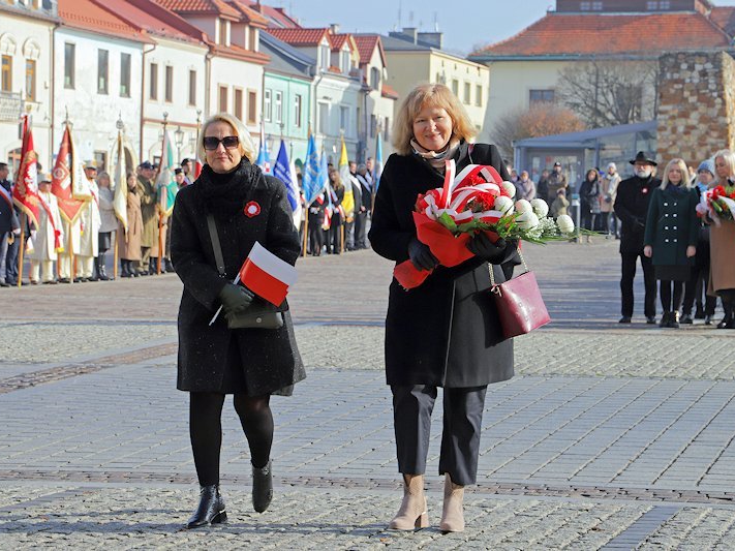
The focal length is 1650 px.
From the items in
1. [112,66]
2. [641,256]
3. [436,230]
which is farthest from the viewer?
[112,66]

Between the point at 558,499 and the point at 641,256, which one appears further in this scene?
the point at 641,256

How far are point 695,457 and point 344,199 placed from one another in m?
27.9

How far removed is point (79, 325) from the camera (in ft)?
55.4

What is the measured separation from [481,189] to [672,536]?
62.4 inches

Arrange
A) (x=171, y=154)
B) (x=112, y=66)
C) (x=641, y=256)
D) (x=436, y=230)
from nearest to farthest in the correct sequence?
(x=436, y=230) < (x=641, y=256) < (x=171, y=154) < (x=112, y=66)

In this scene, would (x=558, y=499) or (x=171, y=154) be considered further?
(x=171, y=154)

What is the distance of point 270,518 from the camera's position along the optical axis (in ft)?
23.0

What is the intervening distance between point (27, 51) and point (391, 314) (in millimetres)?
49122

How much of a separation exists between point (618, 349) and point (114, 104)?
4693cm

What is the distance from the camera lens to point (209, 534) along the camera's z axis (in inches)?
261

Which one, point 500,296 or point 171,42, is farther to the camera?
point 171,42

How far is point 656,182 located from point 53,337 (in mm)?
7004

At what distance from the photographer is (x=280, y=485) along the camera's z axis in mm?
7905

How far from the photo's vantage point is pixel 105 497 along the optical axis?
7427 mm

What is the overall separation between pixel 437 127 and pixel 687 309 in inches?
471

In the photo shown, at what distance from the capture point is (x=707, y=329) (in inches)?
699

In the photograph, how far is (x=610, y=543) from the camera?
6.47m

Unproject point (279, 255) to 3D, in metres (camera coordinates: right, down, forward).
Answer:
(-0.37, -0.08, 6.88)

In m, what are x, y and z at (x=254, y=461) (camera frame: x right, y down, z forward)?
(-0.48, 0.80, 7.08)

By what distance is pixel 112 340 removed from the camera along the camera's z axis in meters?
15.2

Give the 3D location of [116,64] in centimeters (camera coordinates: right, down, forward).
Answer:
(-917, -770, 6014)

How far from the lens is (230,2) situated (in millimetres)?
74986
